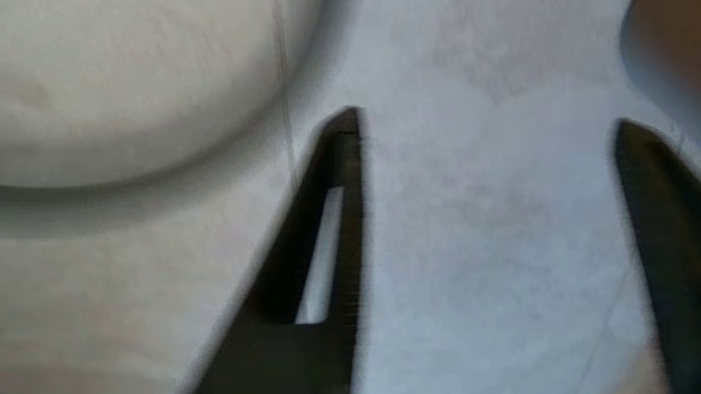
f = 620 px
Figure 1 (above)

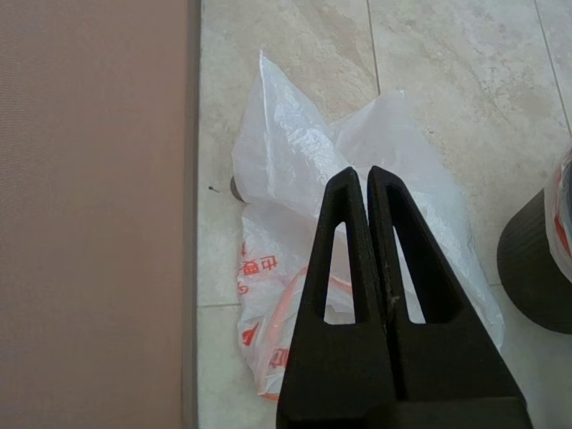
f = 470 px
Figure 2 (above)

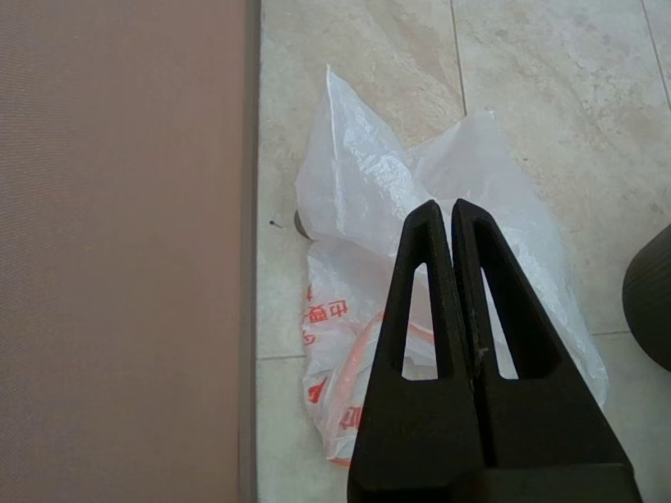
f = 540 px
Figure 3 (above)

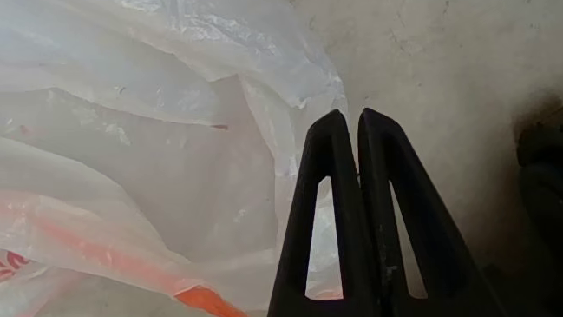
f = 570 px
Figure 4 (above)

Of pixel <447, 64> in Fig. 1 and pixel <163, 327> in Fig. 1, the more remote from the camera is pixel <163, 327> in Fig. 1.
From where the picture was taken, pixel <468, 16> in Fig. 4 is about 38.5 centimeters away.
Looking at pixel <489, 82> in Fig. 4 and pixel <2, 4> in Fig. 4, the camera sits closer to pixel <2, 4> in Fig. 4.
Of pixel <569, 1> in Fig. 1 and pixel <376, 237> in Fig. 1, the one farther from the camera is pixel <376, 237> in Fig. 1.
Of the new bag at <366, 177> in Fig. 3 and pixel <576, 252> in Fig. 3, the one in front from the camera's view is the new bag at <366, 177> in Fig. 3.
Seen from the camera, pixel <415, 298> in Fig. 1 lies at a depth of 49.9 centimeters.
